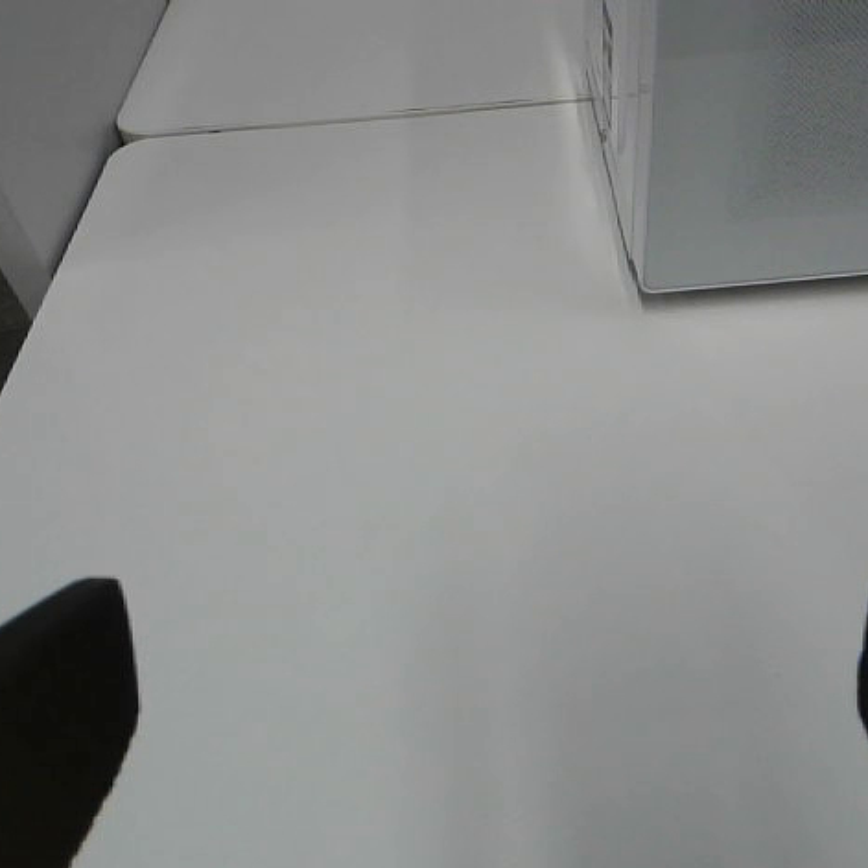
**Question:** Robot, how far up or down in your own frame do you need to shift to line up with the microwave at (791, 139), in inches? Answer in JSON. Positive means up.
**Answer:** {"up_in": 1.3}

**Question:** Please estimate how far the microwave at (791, 139) lies ahead of the gripper tips along its pointing axis. I need it in inches. Answer in JSON.
**Answer:** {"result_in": 14.2}

**Question:** Lateral shift needed to align the end effector with the microwave at (791, 139), in inches? Answer in JSON. Positive means right.
**Answer:** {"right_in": 5.8}

